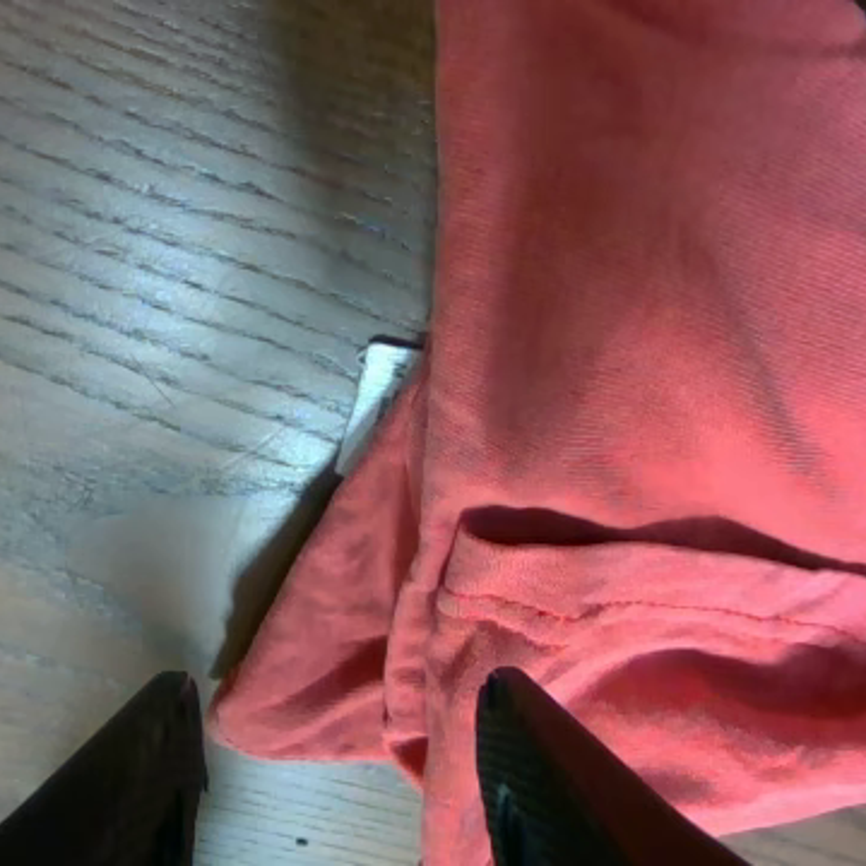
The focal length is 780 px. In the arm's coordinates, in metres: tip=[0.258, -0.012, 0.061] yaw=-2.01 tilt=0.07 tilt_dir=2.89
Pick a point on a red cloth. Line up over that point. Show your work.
Red cloth: pixel (727, 470)
Spot straight below the gripper: (332, 413)
Gap right in the picture: about 0.073 m
Gap up in the picture: about 0.000 m
Picture right, in the arm's axes = (cos(yaw), sin(yaw)) = (cos(-2.01), sin(-2.01)) = (-0.425, -0.905)
Picture up, in the arm's axes = (-sin(yaw), cos(yaw)) = (0.905, -0.425)
Move = gap right * picture right + gap up * picture up = 0.073 * (-0.425, -0.905) + 0.000 * (0.905, -0.425) = (-0.031, -0.066) m
Target = tip + move = (0.258, -0.012) + (-0.031, -0.066) = (0.227, -0.078) m
Length of the move = sqrt((-0.031)^2 + (-0.066)^2) = 0.073 m
Already lined up (within 0.02 m)? 0.073 >= 0.02, so no
